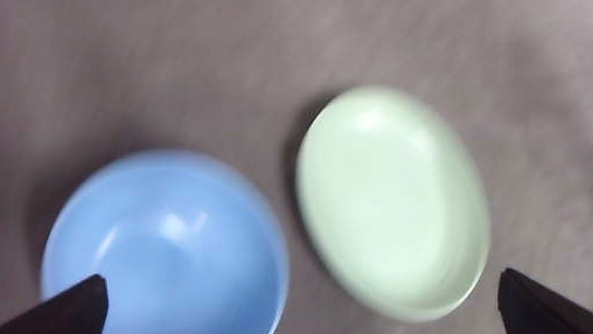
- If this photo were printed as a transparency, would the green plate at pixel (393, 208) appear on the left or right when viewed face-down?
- left
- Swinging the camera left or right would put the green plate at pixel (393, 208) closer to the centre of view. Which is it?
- right
